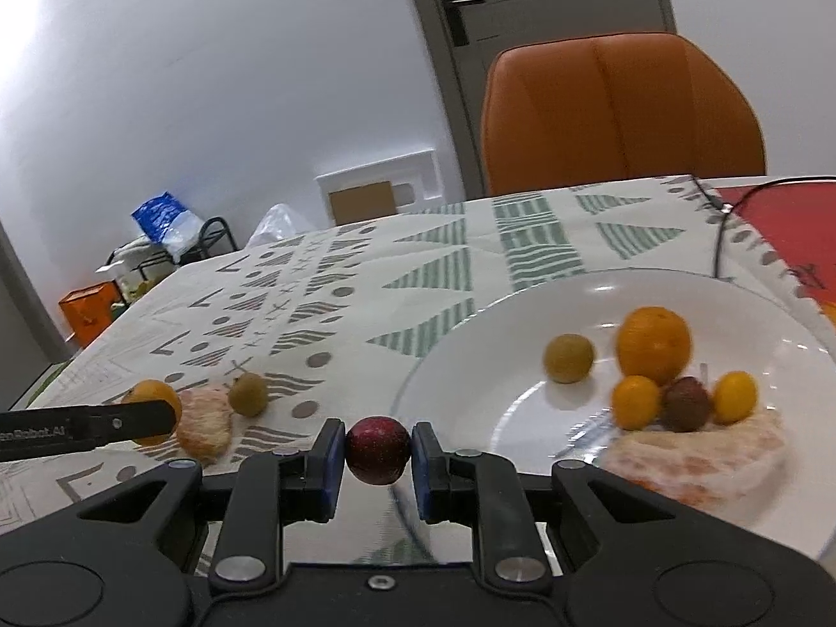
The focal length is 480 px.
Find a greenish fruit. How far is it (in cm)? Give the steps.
Pixel: (568, 357)
Endpoints: (569, 333), (569, 384)
Size in the image = 384 - 333 = 51 px
True size ≈ 2.6 cm
Depth = focal length · true size / size in the image = 480 · 2.6 / 51 = 24.5 cm
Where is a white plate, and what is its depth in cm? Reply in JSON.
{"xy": [483, 400], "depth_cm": 23.1}
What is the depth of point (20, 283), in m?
2.165
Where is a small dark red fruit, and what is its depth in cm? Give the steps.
Pixel: (378, 448)
Endpoints: (378, 416), (378, 485)
Size in the image = 485 - 416 = 69 px
True size ≈ 1.9 cm
Depth = focal length · true size / size in the image = 480 · 1.9 / 69 = 13.2 cm
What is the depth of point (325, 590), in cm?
5.3
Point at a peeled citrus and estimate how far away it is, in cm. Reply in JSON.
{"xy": [701, 464], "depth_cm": 14.8}
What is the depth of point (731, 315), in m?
0.199
